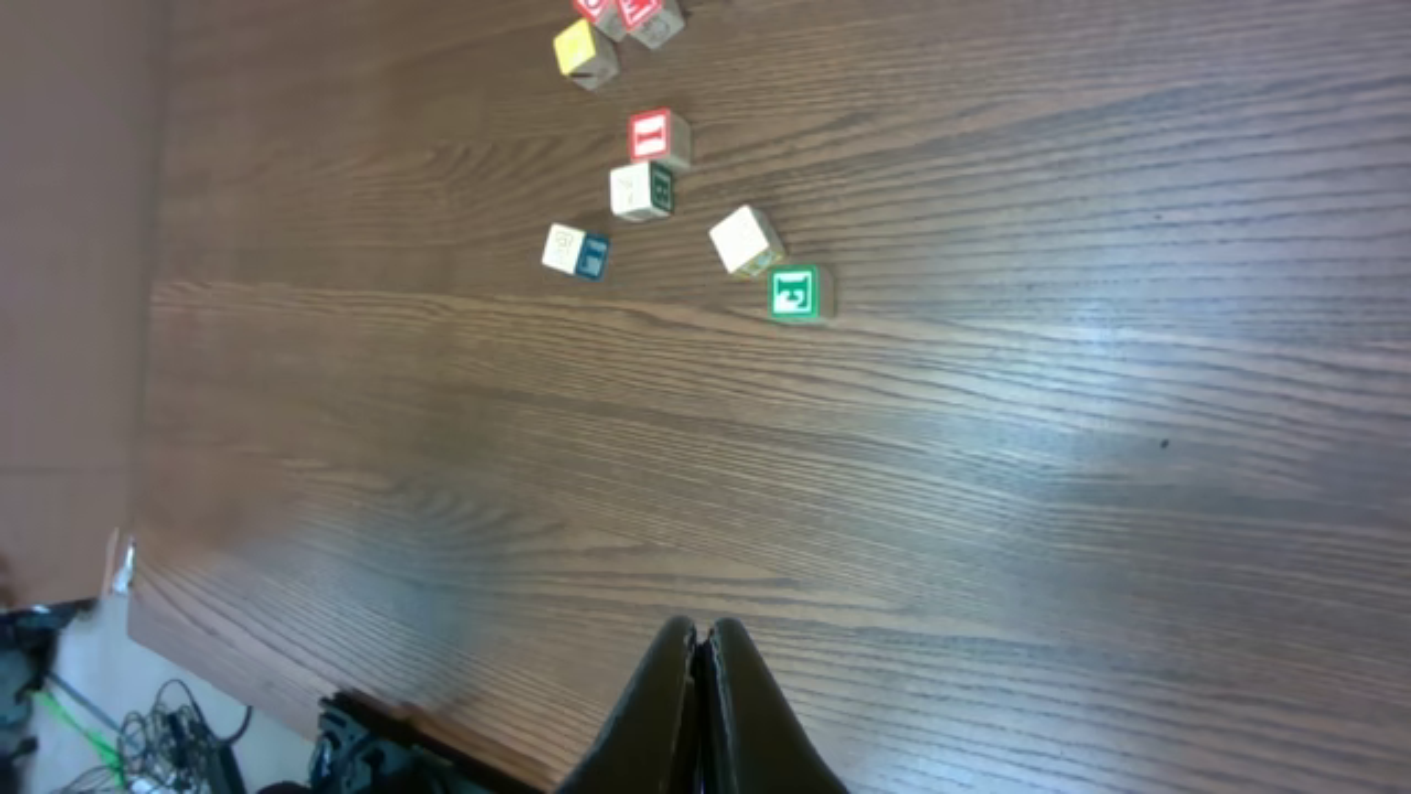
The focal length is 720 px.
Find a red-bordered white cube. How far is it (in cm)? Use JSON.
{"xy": [658, 131], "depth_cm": 45.3}
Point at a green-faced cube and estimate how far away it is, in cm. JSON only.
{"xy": [644, 184], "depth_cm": 45.8}
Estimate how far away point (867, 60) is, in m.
0.418
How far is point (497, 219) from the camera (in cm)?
56.1
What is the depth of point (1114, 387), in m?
0.356
